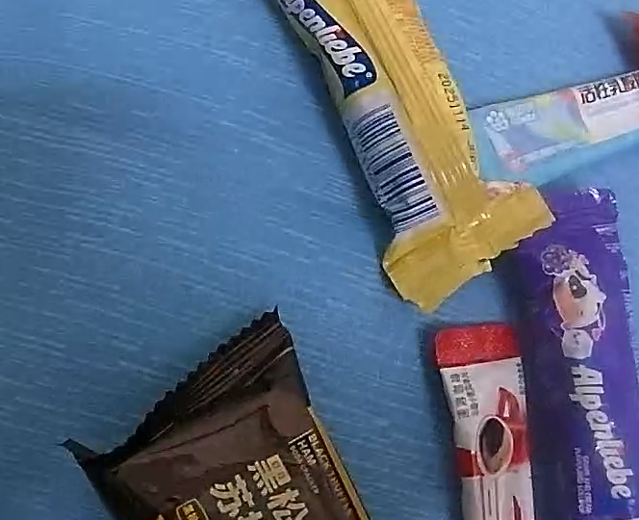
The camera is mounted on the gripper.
Seen from the camera, pixel (539, 77) lies further off than pixel (26, 414) by about 5 cm.
The camera sees pixel (430, 440) at a depth of 16 cm.
Looking at pixel (503, 60) and pixel (7, 284), the one further back is pixel (503, 60).
Looking through the camera, pixel (595, 264) is about 16 cm away.
Seen from the camera, pixel (192, 271) lies at a depth of 15 cm.
